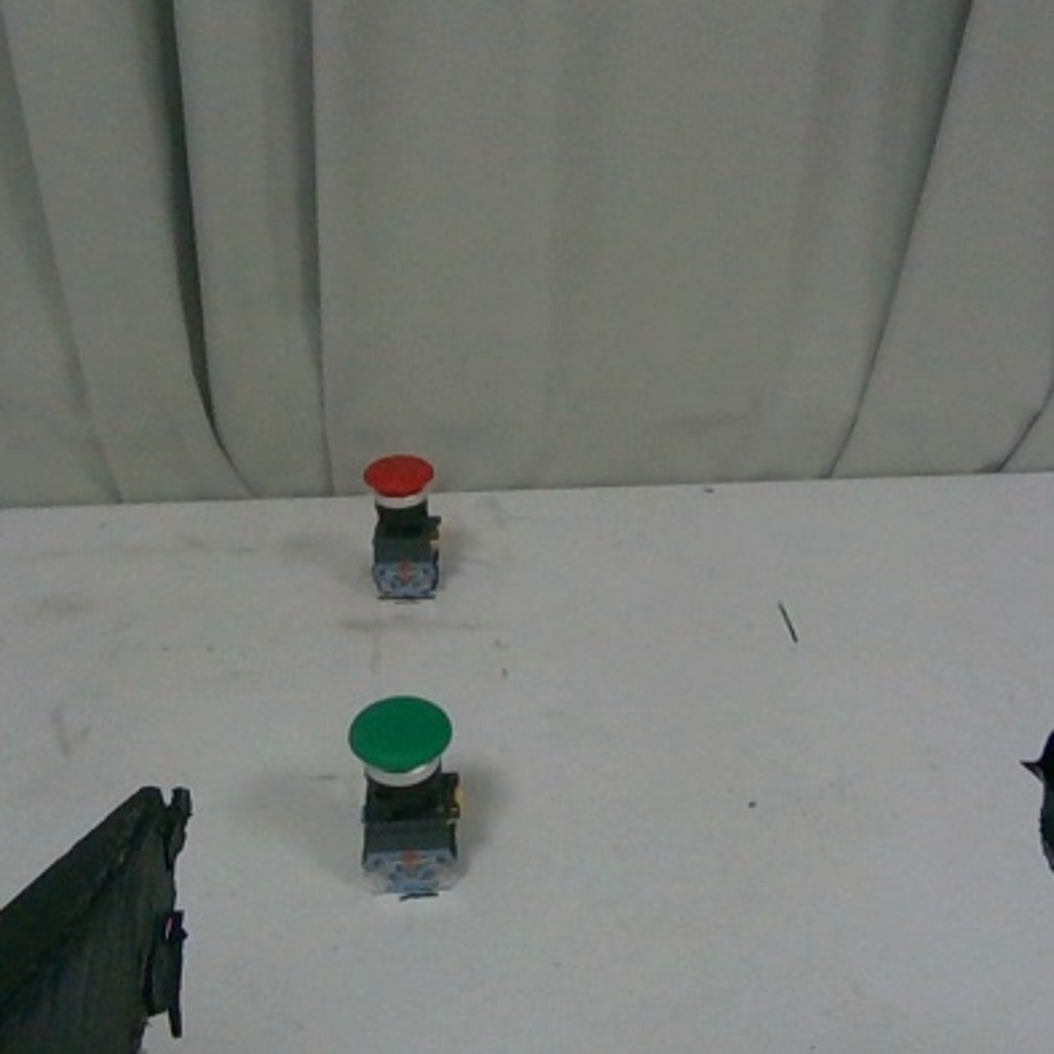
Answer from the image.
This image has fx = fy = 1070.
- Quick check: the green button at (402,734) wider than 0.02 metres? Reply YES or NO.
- YES
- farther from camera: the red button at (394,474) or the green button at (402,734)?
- the red button
